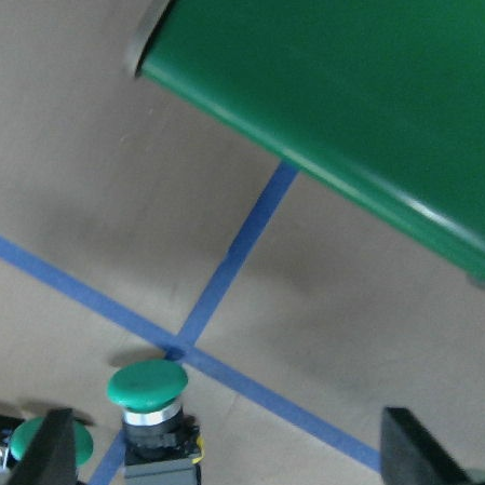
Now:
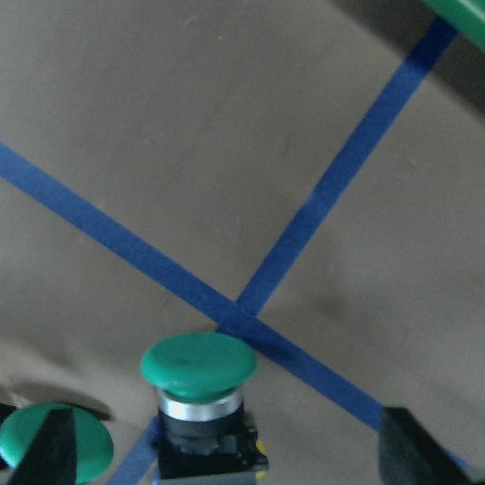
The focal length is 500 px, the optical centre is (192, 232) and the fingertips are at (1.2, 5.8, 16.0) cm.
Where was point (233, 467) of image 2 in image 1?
[176, 455]
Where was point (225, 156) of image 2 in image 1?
[159, 231]
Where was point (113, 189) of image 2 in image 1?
[80, 261]
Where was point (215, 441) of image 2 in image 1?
[159, 438]
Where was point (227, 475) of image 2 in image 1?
[172, 461]
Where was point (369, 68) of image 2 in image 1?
[260, 161]
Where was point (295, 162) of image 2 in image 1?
[211, 232]
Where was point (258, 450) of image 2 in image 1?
[196, 443]
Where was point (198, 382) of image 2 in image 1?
[145, 398]
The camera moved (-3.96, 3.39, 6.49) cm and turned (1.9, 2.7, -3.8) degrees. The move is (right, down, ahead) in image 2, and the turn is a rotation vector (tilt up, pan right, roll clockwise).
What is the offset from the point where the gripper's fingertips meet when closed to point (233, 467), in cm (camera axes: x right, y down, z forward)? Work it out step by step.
Match in image 1: (176, 455)
Lens distortion: small
With the camera's turn undone = (176, 455) rotated by (-1.9, -2.7, 3.8) degrees = (136, 474)
Disparity in x = 136 − 233 = -97 px
Pixels from centre = 136 − 192 = -56 px
Depth = (focal length × move right − pixels from centre × move ahead) / disparity = (500 × (-3.96) − (-56) × 6.49) / (-97) = (-1980 − (-363.44)) / (-97) = -1616.56 / (-97) = 16.7 cm
Right of the camera = (x − centre x) × depth / focal length = (233 − 192) × 16.7 / 500 = 1.4 cm
Down from the camera = (y − centre y) × depth / focal length = (467 − 232) × 16.7 / 500 = 7.8 cm
From the fingertips = (right, down, depth) − fingertips = (1.4, 7.8, 16.7) − (1.2, 5.8, 16.0) = (0.2, 2.0, 0.7) cm
Would the fingertips close on that exact spot? no
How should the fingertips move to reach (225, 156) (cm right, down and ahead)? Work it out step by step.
Match in image 1: (159, 231)
Lens distortion: small
With the camera's turn undone = (159, 231) rotated by (-1.9, -2.7, 3.8) degrees = (135, 245)
Disparity in x = 135 − 225 = -90 px
Pixels from centre = 135 − 192 = -57 px
Depth = (focal length × move right − pixels from centre × move ahead) / disparity = (500 × (-3.96) − (-57) × 6.49) / (-90) = (-1980 − (-369.93)) / (-90) = -1610.07 / (-90) = 17.9 cm
Right of the camera = (x − centre x) × depth / focal length = (225 − 192) × 17.9 / 500 = 1.2 cm
Down from the camera = (y − centre y) × depth / focal length = (156 − 232) × 17.9 / 500 = -2.7 cm
From the fingertips = (right, down, depth) − fingertips = (1.2, -2.7, 17.9) − (1.2, 5.8, 16.0) = (0.0, -8.5, 1.9) cm
Would the fingertips close on that exact spot? no
